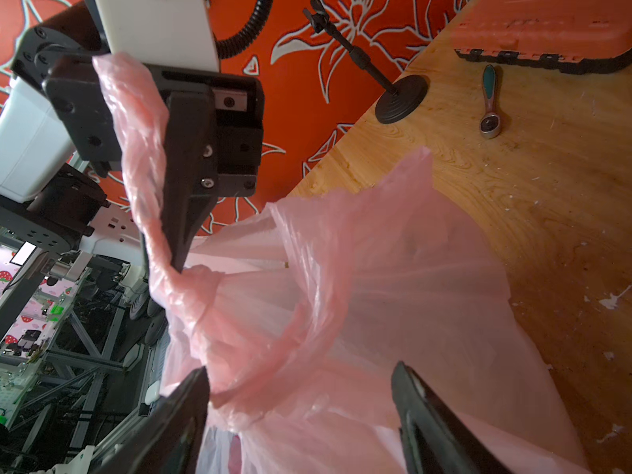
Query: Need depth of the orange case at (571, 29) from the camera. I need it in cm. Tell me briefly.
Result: The estimated depth of the orange case at (571, 29) from the camera is 34.2cm.
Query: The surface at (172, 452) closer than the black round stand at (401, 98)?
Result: Yep.
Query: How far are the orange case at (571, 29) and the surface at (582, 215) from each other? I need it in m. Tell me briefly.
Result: As the crow flies, the orange case at (571, 29) to the surface at (582, 215) is 0.225m.
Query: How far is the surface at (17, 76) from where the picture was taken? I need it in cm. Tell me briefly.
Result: From the viewpoint of this photo, the surface at (17, 76) is 21.4cm away.
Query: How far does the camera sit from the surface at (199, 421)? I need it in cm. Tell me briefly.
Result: The camera sees the surface at (199, 421) at a depth of 8.8cm.
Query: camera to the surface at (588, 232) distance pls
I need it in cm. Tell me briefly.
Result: From the lens, the surface at (588, 232) is about 28.8cm away.
